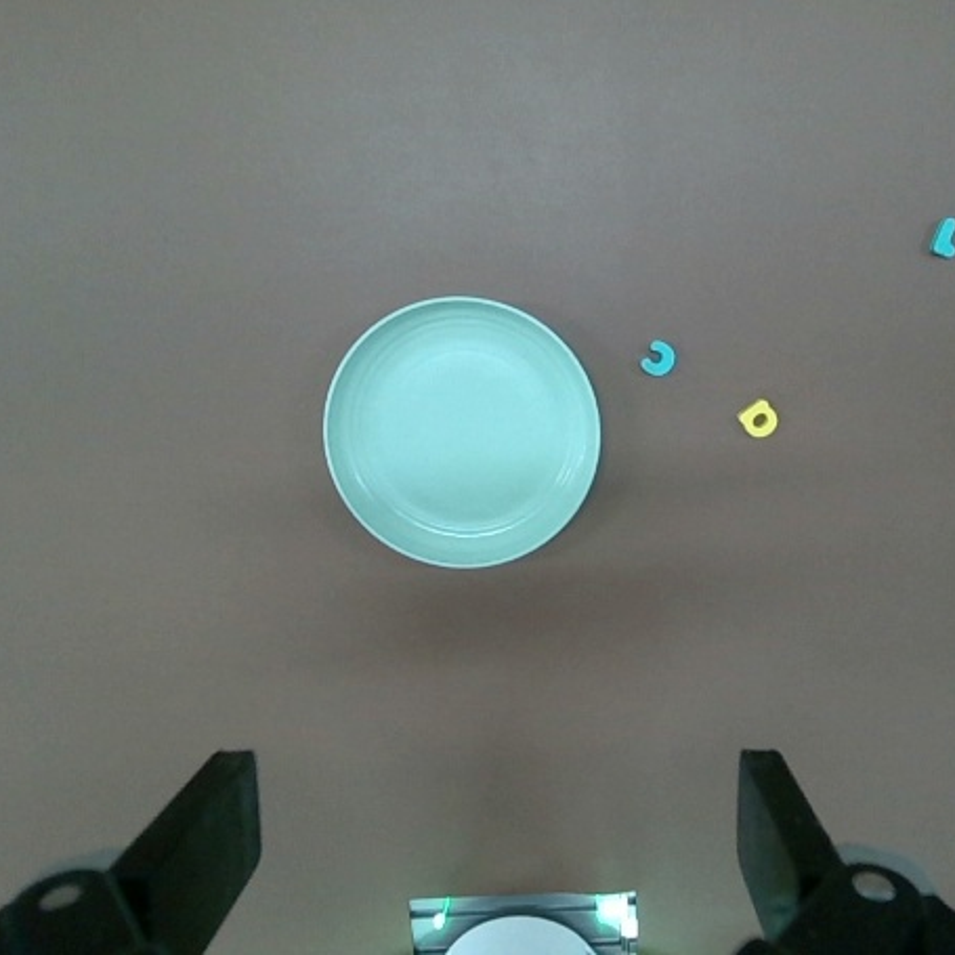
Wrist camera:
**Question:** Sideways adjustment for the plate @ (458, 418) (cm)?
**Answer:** 5.9 left

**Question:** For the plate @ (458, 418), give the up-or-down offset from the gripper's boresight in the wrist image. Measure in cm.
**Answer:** 5.4 up

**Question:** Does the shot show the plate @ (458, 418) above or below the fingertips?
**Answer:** above

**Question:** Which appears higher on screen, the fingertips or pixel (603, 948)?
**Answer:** the fingertips

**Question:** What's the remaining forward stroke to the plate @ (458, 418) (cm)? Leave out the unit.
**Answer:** 44.0

